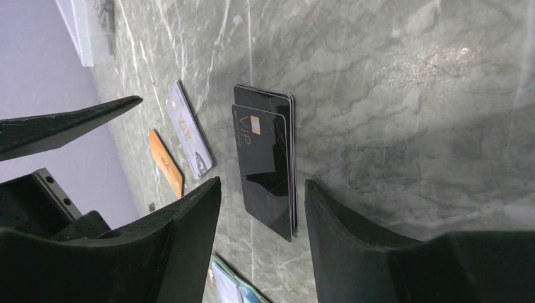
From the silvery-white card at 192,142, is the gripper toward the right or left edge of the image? right
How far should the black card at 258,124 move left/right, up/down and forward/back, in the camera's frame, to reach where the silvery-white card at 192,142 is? left 6.8 cm, down 0.8 cm, forward 8.9 cm
